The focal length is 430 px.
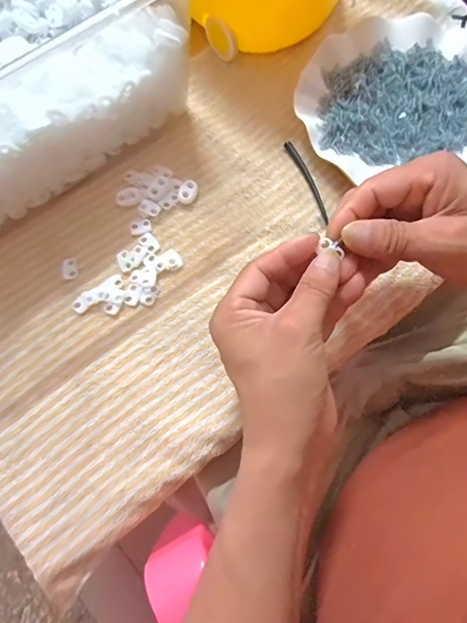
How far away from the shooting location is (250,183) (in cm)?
37.4

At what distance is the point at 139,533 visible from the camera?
2.666ft

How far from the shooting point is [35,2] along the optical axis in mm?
355

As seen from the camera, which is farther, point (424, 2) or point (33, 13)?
point (424, 2)

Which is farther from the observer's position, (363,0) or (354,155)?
(363,0)

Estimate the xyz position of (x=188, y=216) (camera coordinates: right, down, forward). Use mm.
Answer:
(-38, -82, 368)

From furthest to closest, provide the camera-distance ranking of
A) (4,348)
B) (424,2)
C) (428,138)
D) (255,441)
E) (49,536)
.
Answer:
(424,2) > (428,138) > (4,348) > (49,536) > (255,441)

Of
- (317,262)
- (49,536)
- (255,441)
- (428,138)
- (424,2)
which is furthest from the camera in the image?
(424,2)

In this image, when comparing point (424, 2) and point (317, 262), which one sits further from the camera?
point (424, 2)

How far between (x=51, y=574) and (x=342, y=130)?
409 mm

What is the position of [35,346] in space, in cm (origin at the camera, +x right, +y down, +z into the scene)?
(-15.7, 2.8, 33.8)

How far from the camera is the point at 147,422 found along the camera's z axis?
321mm

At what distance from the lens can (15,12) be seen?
1.159 ft

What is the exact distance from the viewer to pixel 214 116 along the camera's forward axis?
392 mm

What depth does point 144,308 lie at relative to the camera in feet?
1.133

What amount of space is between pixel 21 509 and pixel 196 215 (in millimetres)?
263

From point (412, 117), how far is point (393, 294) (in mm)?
165

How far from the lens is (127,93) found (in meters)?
0.315

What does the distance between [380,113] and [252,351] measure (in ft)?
0.890

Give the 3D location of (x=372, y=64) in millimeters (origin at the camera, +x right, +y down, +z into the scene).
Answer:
(126, -225, 388)

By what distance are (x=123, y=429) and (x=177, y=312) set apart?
0.099m

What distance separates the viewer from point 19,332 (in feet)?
1.121

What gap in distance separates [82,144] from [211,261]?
134mm
